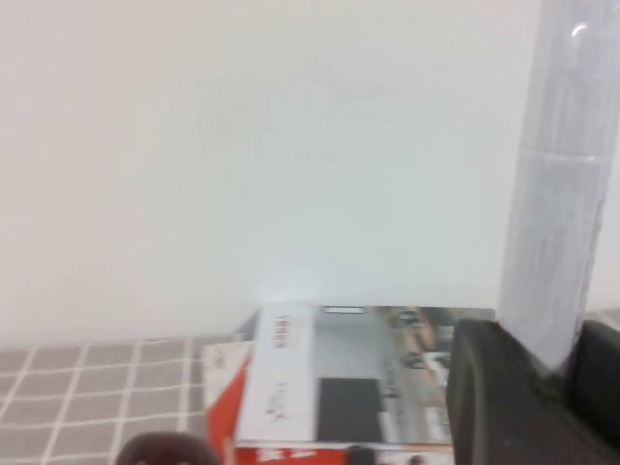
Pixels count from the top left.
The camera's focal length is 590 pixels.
- Does the magazine seen at (358, 383) lie farther from the camera than the surface at (120, 280)? Answer in JSON.
- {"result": false}
- Does the surface at (143, 375) lie farther from the camera than the surface at (295, 409)? Answer in JSON.
- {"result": true}
- i need the depth for the surface at (326, 328)
In cm, please. A rough figure will do. Answer in JSON.
- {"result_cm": 54}
- What distance is the surface at (116, 181) from the camera at, in cm? A rough figure will do. Answer in JSON.
- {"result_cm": 51}
- Find the depth of the surface at (125, 78). In cm, please. A rough figure will do. Answer in JSON.
- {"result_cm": 48}
- What's the camera depth reading for the surface at (332, 117), in cm? A rough figure will do. Answer in JSON.
- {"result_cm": 50}
